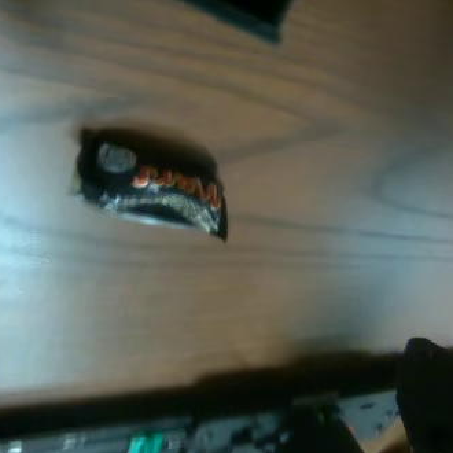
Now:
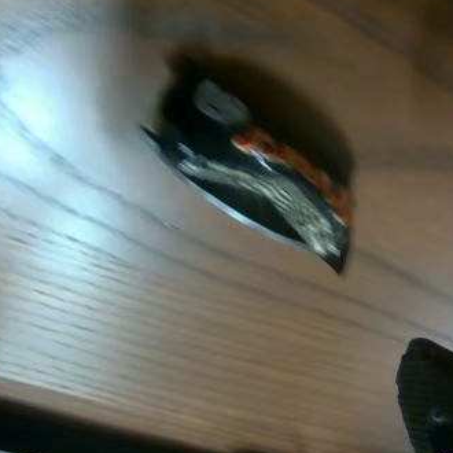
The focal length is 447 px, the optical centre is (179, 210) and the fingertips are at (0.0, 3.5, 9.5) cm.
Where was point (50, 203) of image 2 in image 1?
[12, 254]
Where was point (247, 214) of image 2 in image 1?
[155, 219]
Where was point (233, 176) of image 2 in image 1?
[140, 203]
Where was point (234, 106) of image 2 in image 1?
[127, 158]
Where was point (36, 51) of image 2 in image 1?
out of view
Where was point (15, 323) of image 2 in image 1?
[7, 346]
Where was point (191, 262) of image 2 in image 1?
[125, 260]
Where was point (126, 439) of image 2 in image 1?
[115, 401]
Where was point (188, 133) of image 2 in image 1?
[103, 187]
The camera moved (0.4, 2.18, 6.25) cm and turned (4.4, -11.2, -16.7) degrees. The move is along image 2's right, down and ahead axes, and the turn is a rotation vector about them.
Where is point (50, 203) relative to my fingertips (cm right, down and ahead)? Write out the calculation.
In image 1: (12, 254)
Lens distortion: small
Without the rotation = (12, 254) rotated by (-4.4, 11.2, 16.7) degrees = (94, 250)
Parallax in y = 250 - 203 = 47 px
Pixels from centre = 250 - 210 = 40 px
Depth = (focal length · move down - pixels from centre · move ahead) / parallax = (447 · 2.18 - 40 · 6.25) / 47 = (974.46 - 250) / 47 = 724.46 / 47 = 15.4 cm
Right of the camera = (x - centre x) · depth / focal length = (50 - 179) · 15.4 / 447 = -4.4 cm
Down from the camera = (y - centre y) · depth / focal length = (203 - 210) · 15.4 / 447 = -0.2 cm
Offset = (right, down, depth) - fingertips = (-4.4, -0.2, 15.4) - (0.0, 3.5, 9.5) = (-4.4, -3.7, 5.9) cm
If I closed now, would that point be between the fingertips? no
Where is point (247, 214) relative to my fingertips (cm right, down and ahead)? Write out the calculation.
In image 1: (155, 219)
Lens distortion: small
Without the rotation = (155, 219) rotated by (-4.4, 11.2, 16.7) degrees = (235, 259)
Parallax in y = 259 - 214 = 45 px
Pixels from centre = 259 - 210 = 49 px
Depth = (focal length · move down - pixels from centre · move ahead) / parallax = (447 · 2.18 - 49 · 6.25) / 45 = (974.46 - 306.25) / 45 = 668.21 / 45 = 14.8 cm
Right of the camera = (x - centre x) · depth / focal length = (247 - 179) · 14.8 / 447 = 2.3 cm
Down from the camera = (y - centre y) · depth / focal length = (214 - 210) · 14.8 / 447 = 0.1 cm
Offset = (right, down, depth) - fingertips = (2.3, 0.1, 14.8) - (0.0, 3.5, 9.5) = (2.3, -3.4, 5.3) cm
If I closed now, would that point be between the fingertips? no
